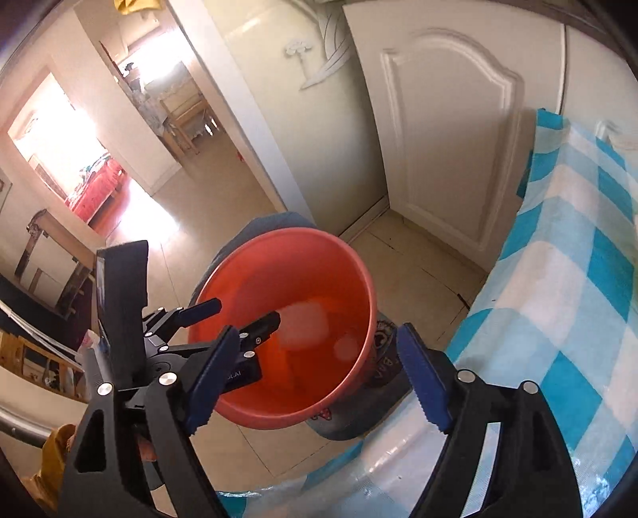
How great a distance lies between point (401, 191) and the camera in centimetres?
66.6

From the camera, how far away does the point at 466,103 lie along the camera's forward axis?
0.295m

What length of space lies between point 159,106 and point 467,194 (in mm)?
2346

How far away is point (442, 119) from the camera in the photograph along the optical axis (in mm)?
369

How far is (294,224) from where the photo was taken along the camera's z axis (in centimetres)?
37.2

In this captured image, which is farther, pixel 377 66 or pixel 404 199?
pixel 404 199

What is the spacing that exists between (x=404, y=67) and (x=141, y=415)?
54.6 cm

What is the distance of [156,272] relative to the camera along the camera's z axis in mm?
1233

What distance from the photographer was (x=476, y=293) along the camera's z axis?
0.638 m

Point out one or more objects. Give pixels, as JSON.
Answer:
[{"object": "blue-and-white checked table", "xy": [566, 279]}, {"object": "doorway", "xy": [99, 174]}, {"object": "bubble wrap", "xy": [303, 323]}]

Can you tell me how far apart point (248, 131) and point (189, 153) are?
222.9 centimetres

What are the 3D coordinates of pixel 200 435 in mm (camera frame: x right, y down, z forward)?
(-433, 619, 644)

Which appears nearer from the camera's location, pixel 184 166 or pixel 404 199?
pixel 404 199

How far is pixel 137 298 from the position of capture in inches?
4.21

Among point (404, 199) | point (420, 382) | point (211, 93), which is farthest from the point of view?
point (404, 199)

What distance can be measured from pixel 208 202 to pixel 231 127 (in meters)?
1.068

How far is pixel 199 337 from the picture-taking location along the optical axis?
254mm

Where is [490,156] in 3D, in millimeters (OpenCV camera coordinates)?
(310, -197, 338)
